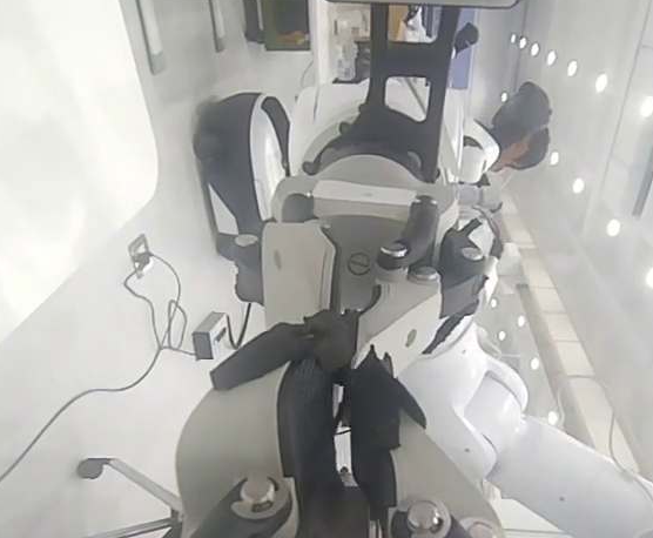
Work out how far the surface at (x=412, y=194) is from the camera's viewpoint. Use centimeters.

20.7 centimeters

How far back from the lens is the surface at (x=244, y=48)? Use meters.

2.976 meters

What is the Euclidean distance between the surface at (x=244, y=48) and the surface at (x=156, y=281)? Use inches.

59.7 inches

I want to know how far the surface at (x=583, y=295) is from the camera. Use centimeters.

617.7 centimeters

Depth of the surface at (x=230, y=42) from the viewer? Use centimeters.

277.1 centimeters

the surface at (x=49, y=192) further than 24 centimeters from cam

yes

